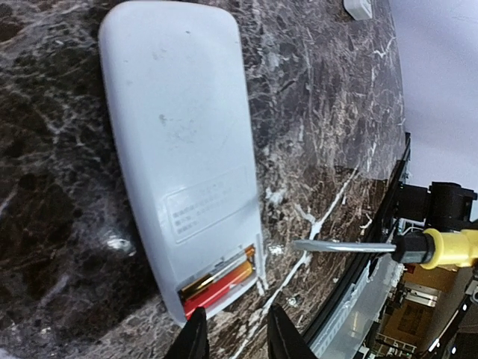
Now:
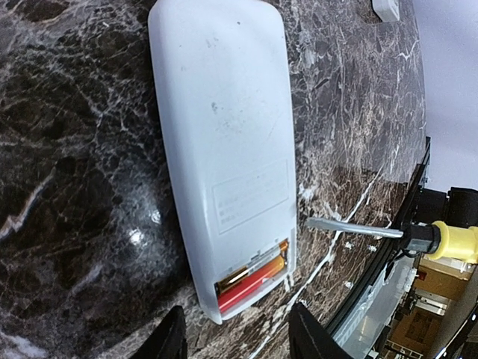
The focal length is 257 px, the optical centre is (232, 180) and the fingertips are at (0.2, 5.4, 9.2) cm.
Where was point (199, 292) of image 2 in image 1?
[165, 299]
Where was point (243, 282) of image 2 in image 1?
[209, 289]
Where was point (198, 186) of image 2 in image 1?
[150, 197]
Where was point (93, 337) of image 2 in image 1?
[67, 346]
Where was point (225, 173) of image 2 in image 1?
[179, 184]
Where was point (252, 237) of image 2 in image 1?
[214, 244]
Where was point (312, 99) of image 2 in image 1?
[277, 102]
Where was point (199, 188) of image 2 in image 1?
[151, 199]
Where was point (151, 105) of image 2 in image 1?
[105, 119]
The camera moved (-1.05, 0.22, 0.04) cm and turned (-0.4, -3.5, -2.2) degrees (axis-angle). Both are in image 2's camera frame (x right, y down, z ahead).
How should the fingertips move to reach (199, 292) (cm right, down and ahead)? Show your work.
Same point in image 1: (165, 299)
Lens distortion: too large to triangulate
Depth ≈ 9.9 cm
Right of the camera ≈ -1.4 cm
Down from the camera ≈ 4.6 cm
Offset = (right, down, depth) - fingertips = (-1.4, 4.6, 9.9) - (0.2, 5.4, 9.2) = (-1.6, -0.8, 0.7) cm
Would the fingertips close on that exact spot? maybe
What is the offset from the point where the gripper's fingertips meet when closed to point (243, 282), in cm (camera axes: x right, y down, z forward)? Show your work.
Same point in image 1: (209, 289)
Lens distortion: too large to triangulate
Depth ≈ 10.8 cm
Right of the camera ≈ 0.5 cm
Down from the camera ≈ 4.5 cm
Offset = (right, down, depth) - fingertips = (0.5, 4.5, 10.8) - (0.2, 5.4, 9.2) = (0.3, -0.9, 1.6) cm
Would the fingertips close on that exact spot? no
